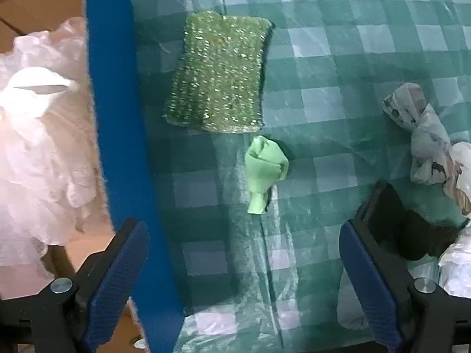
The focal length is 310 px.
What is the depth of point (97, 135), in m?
0.150
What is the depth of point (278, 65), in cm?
27.0
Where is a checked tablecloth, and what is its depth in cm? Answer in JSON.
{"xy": [423, 35], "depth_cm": 27.4}
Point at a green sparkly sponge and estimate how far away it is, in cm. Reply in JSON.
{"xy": [219, 73], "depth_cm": 25.6}
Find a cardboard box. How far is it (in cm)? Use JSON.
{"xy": [122, 122], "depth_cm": 19.7}
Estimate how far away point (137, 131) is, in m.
0.233
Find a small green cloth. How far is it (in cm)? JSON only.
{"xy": [265, 168], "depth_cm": 23.2}
